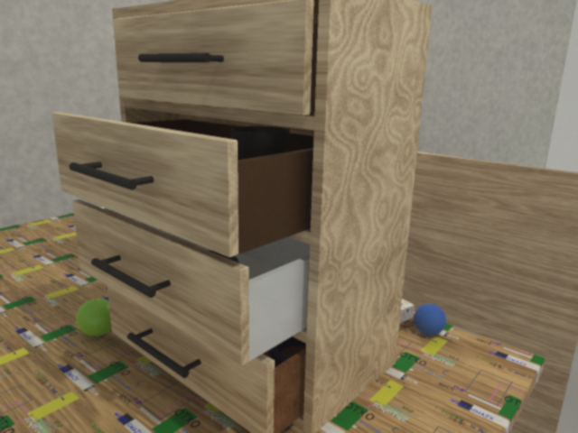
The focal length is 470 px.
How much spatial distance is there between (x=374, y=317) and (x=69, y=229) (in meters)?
1.04

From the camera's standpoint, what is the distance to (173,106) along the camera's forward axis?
66.3 cm

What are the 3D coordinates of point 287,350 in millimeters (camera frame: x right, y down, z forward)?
(-2, 220, 768)

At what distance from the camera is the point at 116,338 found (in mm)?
823

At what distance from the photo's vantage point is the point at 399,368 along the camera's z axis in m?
0.76

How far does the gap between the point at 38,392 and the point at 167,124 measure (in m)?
0.46

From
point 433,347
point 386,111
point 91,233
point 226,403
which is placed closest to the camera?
point 386,111

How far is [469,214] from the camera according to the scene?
46.51 inches

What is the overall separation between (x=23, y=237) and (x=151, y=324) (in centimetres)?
79.7

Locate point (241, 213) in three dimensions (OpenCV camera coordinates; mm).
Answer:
(-47, -3, 461)

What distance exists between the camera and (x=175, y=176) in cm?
49.1

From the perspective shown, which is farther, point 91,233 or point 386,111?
point 91,233

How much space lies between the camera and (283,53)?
0.50 metres

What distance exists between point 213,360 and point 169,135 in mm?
304

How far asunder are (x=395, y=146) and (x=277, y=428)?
0.39 metres

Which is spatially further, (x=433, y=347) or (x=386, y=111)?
(x=433, y=347)

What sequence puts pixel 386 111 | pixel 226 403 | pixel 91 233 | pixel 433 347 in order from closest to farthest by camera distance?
pixel 386 111 < pixel 226 403 < pixel 91 233 < pixel 433 347

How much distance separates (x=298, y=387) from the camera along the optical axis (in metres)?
0.61

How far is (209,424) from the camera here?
2.062 ft

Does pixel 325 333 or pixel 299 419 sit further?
pixel 299 419

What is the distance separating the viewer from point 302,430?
621 millimetres

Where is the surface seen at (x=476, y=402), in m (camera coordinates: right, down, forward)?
(0.273, 0.272, 0.682)

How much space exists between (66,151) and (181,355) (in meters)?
0.33
